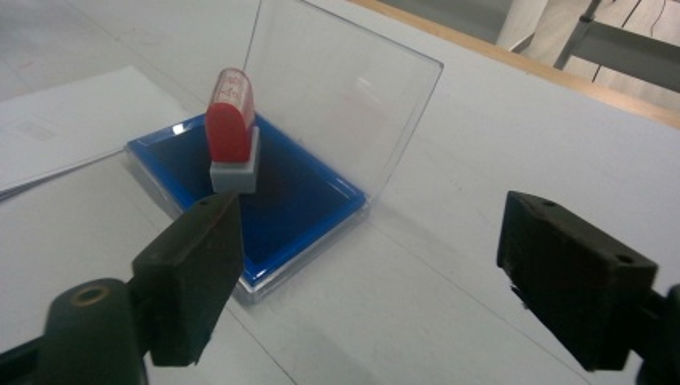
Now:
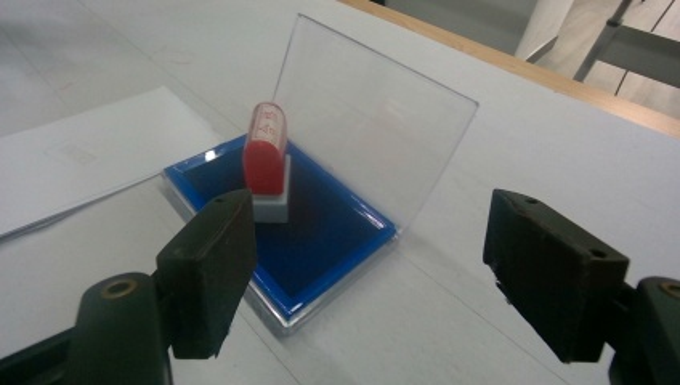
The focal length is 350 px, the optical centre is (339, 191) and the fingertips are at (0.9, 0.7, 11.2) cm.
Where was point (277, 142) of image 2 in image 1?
[240, 106]
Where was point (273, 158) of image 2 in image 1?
[237, 122]
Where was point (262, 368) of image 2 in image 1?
[226, 335]
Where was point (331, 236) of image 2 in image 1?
[299, 206]
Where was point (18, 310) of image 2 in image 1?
out of view
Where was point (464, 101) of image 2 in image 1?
[427, 62]
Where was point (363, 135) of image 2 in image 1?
[331, 106]
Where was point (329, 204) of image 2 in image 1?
[298, 175]
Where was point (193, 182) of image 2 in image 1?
[158, 155]
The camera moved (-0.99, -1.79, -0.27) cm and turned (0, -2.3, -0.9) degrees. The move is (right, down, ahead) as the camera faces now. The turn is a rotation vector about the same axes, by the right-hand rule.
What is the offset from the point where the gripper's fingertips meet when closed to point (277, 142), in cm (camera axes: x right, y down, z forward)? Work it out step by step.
Match in image 1: (240, 106)
Lens distortion: small
With the camera's turn undone = (240, 106) rotated by (0, 2.3, 0.9) degrees = (256, 105)
Shift in y = 105 - 142 = -37 px
Pixels from centre = 105 - 191 = -86 px
Depth = (focal length × move down - pixels from centre × move ahead) / shift = (350 × (-1.79) - (-86) × (-0.27)) / (-37) = (-626.5 - 23.22) / (-37) = -649.72 / (-37) = 17.6 cm
Right of the camera = (x - centre x) × depth / focal length = (277 - 339) × 17.6 / 350 = -3.1 cm
Down from the camera = (y - centre y) × depth / focal length = (142 - 191) × 17.6 / 350 = -2.5 cm
From the fingertips = (right, down, depth) - fingertips = (-3.1, -2.5, 17.6) - (0.9, 0.7, 11.2) = (-4.0, -3.2, 6.4) cm
Between the fingers? no
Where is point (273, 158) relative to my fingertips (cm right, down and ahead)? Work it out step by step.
Match in image 1: (237, 122)
Lens distortion: small
With the camera's turn undone = (237, 122) rotated by (0, 2.3, 0.9) degrees = (253, 121)
Shift in y = 121 - 158 = -37 px
Pixels from centre = 121 - 191 = -70 px
Depth = (focal length × move down - pixels from centre × move ahead) / shift = (350 × (-1.79) - (-70) × (-0.27)) / (-37) = (-626.5 - 18.9) / (-37) = -645.4 / (-37) = 17.4 cm
Right of the camera = (x - centre x) × depth / focal length = (273 - 339) × 17.4 / 350 = -3.3 cm
Down from the camera = (y - centre y) × depth / focal length = (158 - 191) × 17.4 / 350 = -1.6 cm
From the fingertips = (right, down, depth) - fingertips = (-3.3, -1.6, 17.4) - (0.9, 0.7, 11.2) = (-4.2, -2.3, 6.2) cm
Between the fingers? no
